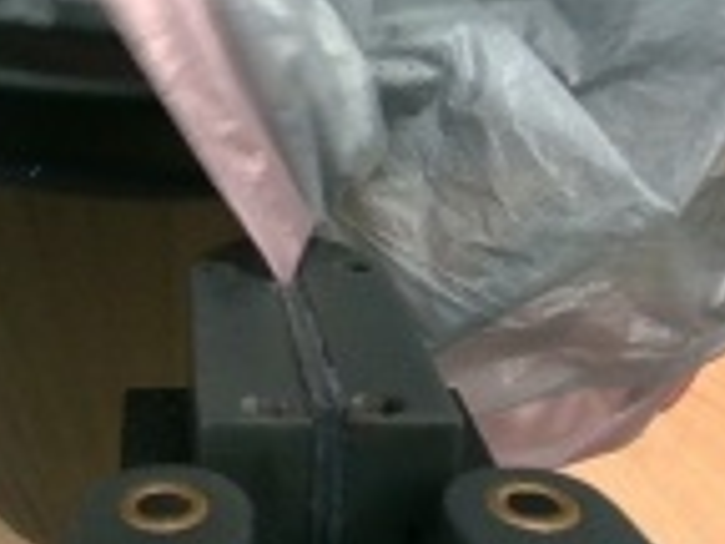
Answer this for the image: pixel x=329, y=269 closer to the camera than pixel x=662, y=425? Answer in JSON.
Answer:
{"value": true}
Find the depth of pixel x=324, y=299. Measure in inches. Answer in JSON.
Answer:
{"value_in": 3.9}
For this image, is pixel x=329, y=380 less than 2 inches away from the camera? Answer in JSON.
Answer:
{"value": false}
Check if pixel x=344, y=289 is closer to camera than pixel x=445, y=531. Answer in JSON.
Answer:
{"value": false}
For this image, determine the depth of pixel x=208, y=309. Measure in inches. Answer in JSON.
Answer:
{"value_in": 3.8}
